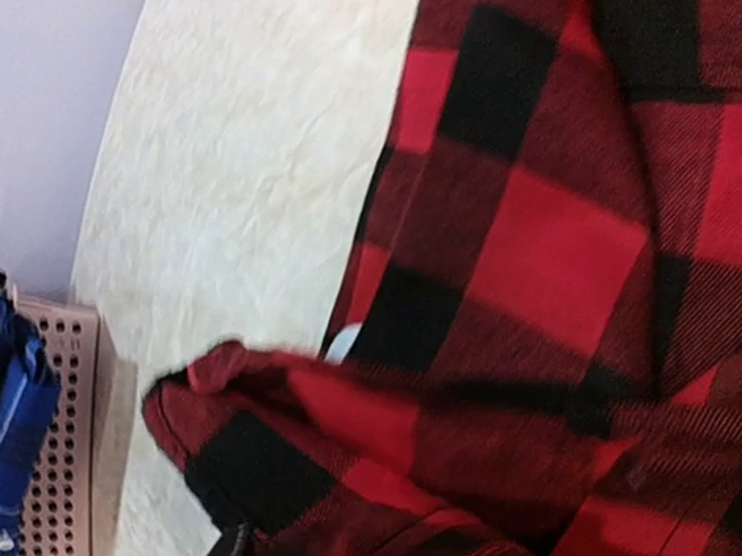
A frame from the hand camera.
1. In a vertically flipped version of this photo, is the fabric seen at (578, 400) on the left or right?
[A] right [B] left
[A]
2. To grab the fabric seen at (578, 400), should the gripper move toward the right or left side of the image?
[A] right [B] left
[A]
